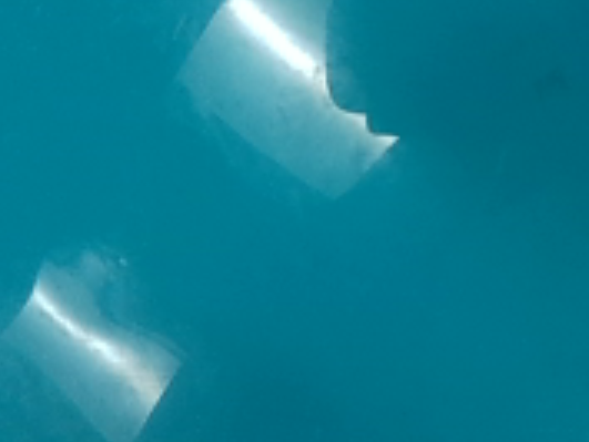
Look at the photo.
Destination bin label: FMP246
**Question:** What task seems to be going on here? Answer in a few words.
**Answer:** Can't tell from this view

**Question:** Camera distance of the spot at pixel 241,174 in millimetres?
**Answer:** ~146 millimetres

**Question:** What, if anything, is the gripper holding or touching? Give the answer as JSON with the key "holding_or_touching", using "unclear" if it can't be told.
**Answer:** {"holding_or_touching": "unclear"}

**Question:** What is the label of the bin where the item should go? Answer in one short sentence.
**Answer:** The item should go in the bin labelled FMP246.

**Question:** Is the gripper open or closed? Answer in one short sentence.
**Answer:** It can't be told, because no gripper is clearly recognisable in the photo.

